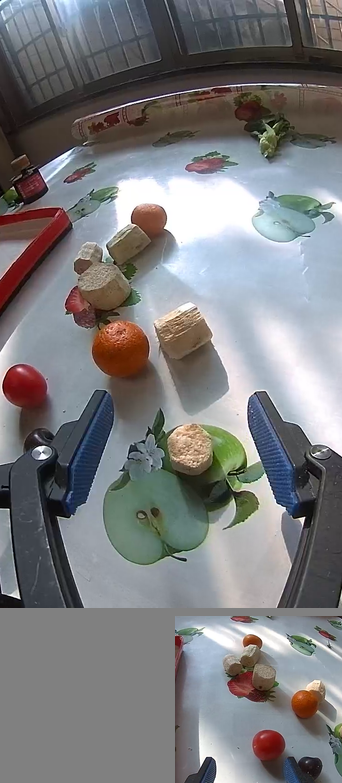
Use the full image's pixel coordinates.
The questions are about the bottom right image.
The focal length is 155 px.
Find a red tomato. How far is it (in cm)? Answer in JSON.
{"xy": [268, 744], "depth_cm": 14.4}
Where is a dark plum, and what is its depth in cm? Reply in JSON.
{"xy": [310, 767], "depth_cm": 14.1}
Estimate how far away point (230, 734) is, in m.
0.17
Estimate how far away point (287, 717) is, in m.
0.20
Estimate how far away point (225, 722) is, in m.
0.18
